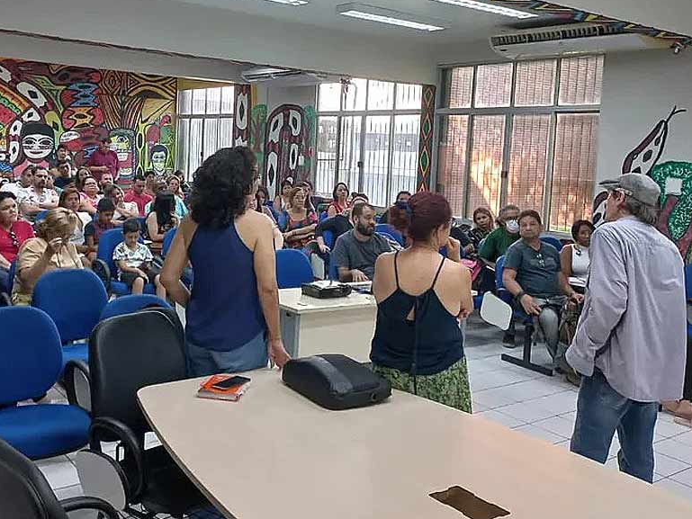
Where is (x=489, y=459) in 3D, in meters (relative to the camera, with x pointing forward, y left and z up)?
(2.29, -0.42, -0.59)

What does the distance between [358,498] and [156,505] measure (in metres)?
0.97

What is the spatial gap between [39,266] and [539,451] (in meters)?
3.57

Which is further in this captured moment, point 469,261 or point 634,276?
point 469,261

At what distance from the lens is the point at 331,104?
12568 millimetres

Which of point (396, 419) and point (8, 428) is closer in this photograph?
point (396, 419)

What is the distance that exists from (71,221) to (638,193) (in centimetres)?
365

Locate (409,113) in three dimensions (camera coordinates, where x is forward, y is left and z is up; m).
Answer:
(11.15, -0.92, 2.12)

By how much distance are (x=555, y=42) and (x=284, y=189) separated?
4.52 meters

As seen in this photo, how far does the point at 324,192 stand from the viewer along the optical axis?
12.9m

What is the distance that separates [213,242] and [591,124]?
21.6 feet

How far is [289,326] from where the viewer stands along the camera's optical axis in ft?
15.2

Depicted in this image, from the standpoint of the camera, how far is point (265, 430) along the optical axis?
7.90 ft

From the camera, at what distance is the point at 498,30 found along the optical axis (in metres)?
8.68

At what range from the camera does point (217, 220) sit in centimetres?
315

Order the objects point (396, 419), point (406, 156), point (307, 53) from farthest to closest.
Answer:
point (406, 156)
point (307, 53)
point (396, 419)

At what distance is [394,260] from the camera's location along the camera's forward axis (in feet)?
9.88

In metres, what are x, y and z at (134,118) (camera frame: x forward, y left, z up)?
(15.12, 4.26, 2.85)

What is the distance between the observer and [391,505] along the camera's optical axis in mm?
1944

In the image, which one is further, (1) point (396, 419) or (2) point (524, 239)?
(2) point (524, 239)

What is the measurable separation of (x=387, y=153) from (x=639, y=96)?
14.1 ft

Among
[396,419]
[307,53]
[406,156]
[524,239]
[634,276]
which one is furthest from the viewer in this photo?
[406,156]

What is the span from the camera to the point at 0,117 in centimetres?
1326
